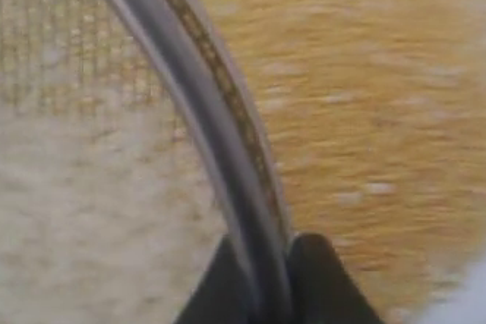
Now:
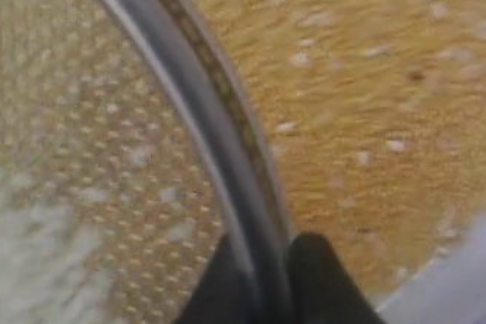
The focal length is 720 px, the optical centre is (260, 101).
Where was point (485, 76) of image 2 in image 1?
[447, 121]
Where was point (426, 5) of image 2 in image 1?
[387, 55]
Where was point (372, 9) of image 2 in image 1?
[337, 62]
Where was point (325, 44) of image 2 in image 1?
[297, 96]
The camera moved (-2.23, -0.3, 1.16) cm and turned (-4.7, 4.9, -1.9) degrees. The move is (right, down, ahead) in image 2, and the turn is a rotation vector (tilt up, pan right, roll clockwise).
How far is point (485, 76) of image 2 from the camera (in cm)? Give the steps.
Same point in image 1: (447, 121)
Lens distortion: small
Without the rotation = (447, 121) rotated by (4.7, -4.9, 1.9) degrees = (383, 67)
Shift in x = 383 − 485 = -102 px
Pixels from centre = 383 − 260 = 123 px
Depth = (focal length × move right − pixels from centre × move ahead) / shift = (720 × (-2.23) − 123 × 1.16) / (-102) = (-1605.6 − 142.68) / (-102) = -1748.28 / (-102) = 17.1 cm
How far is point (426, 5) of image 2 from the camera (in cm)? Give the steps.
Same point in image 1: (387, 55)
Lens distortion: small
Without the rotation = (387, 55) rotated by (4.7, -4.9, 1.9) degrees = (327, -1)
Shift in x = 327 − 426 = -99 px
Pixels from centre = 327 − 260 = 67 px
Depth = (focal length × move right − pixels from centre × move ahead) / shift = (720 × (-2.23) − 67 × 1.16) / (-99) = (-1605.6 − 77.72) / (-99) = -1683.32 / (-99) = 17.0 cm
